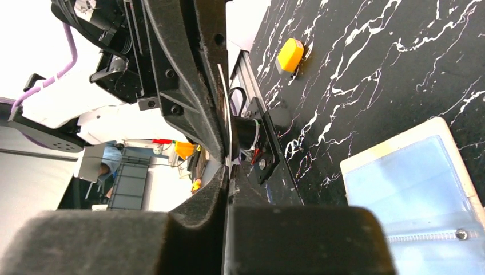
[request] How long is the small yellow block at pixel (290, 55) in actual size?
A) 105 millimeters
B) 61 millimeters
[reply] B
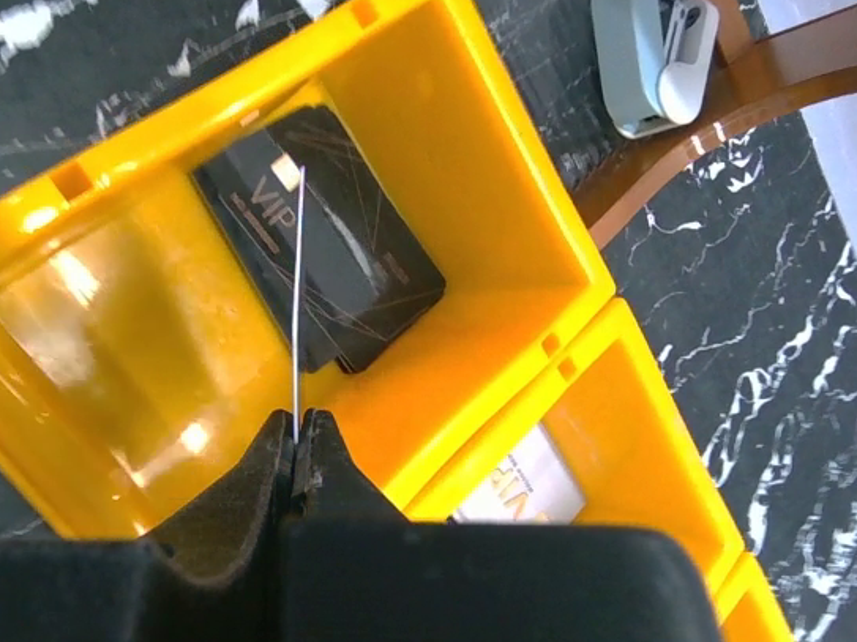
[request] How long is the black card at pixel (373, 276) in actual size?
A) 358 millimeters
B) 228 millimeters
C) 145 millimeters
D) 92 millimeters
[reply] D
